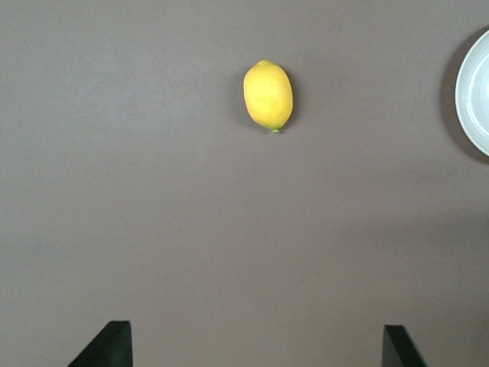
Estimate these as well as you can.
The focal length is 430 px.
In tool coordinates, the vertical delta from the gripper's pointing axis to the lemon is 6 in up.
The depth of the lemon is 21 in.
